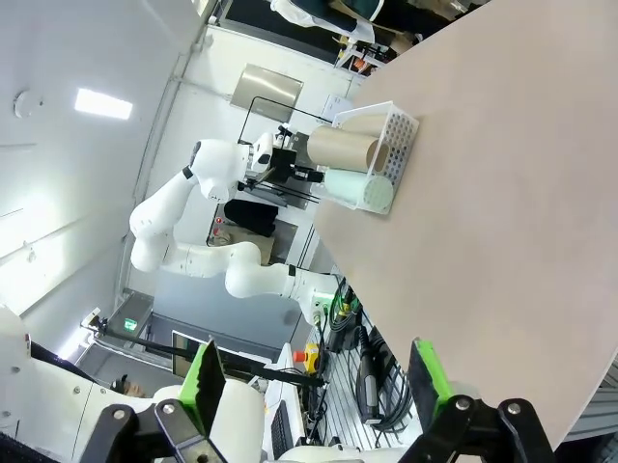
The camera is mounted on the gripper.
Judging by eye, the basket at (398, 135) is 605 mm from the camera.
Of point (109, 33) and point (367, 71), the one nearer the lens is point (109, 33).
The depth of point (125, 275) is 4459 mm.
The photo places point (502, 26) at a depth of 398 mm.
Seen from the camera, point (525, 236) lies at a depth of 300 mm.
